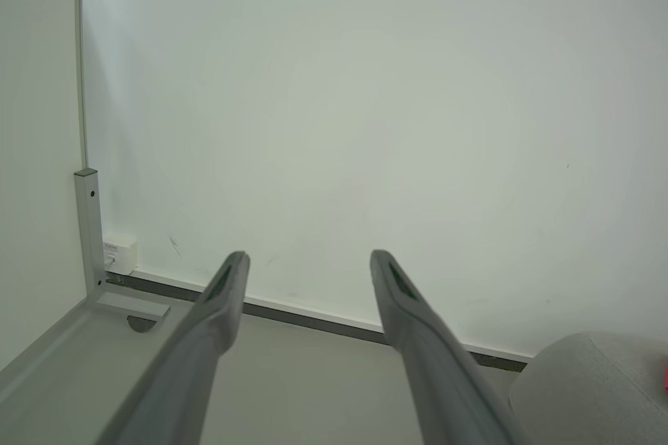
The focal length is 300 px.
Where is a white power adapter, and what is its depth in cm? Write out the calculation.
Location: (119, 241)
Edges: (119, 233), (119, 274)
Span in pixels = 274 - 233 = 41 px
Physical span ≈ 11.1 cm
Depth = focal length * physical span / span in pixels = 300 * 11.1 / 41 = 81.2 cm
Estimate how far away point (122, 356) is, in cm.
67.3
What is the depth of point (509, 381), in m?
0.845
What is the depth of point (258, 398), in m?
0.657
